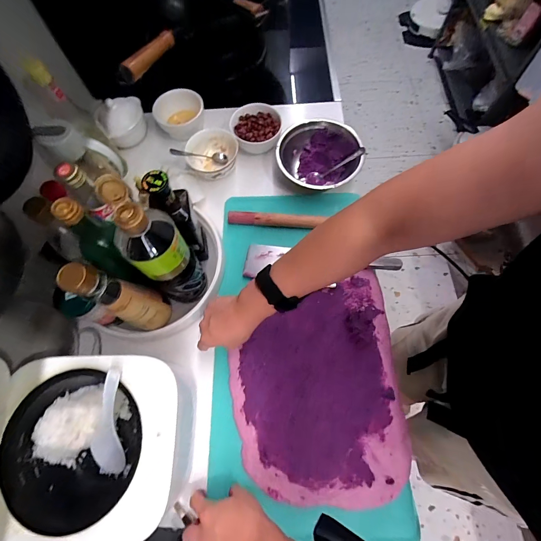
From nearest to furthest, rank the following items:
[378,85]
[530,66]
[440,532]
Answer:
[440,532]
[530,66]
[378,85]

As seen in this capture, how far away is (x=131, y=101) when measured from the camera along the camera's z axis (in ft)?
2.304

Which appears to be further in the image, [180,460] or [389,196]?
[180,460]

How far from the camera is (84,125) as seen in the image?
0.595m

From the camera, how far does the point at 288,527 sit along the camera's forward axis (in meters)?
0.439

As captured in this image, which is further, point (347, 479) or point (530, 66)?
point (530, 66)

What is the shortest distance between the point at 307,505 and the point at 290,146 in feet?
2.310

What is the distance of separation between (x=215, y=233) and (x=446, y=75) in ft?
7.618

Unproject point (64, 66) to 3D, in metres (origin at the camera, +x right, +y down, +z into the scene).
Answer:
(-0.458, -0.453, 0.662)

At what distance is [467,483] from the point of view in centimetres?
55.3

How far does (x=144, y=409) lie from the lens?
376 mm

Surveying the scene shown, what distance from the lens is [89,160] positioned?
59.8 cm

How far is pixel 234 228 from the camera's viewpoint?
643mm

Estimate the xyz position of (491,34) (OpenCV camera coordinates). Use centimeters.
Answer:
(131.0, -140.4, 177.2)

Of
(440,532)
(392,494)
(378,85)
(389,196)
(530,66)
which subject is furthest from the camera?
(378,85)

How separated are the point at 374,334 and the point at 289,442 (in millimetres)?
234

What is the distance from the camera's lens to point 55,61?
2.141 ft

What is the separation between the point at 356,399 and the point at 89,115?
2.419 feet

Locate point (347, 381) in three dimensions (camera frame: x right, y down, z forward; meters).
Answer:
(0.129, 0.186, 0.501)

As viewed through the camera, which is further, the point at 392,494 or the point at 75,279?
the point at 392,494

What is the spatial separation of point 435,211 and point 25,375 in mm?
550

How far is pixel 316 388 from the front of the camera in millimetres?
496

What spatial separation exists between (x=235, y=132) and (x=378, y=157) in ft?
4.695
